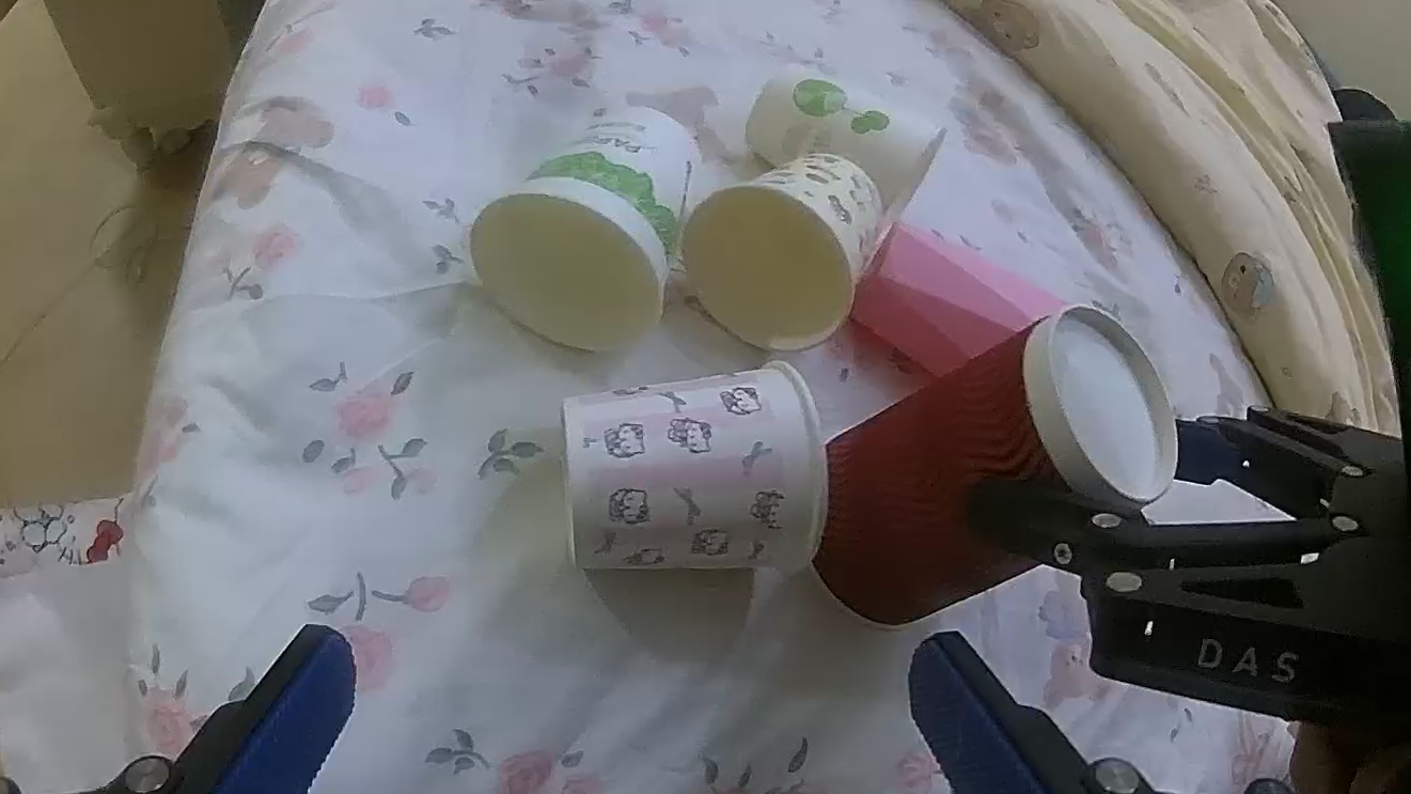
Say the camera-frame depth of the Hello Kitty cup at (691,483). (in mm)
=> 182 mm.
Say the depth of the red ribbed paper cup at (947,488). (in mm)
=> 176 mm.
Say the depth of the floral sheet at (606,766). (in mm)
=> 193 mm.
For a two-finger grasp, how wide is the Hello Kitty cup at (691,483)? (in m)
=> 0.074 m.
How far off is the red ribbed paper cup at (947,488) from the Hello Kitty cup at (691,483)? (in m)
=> 0.076 m.
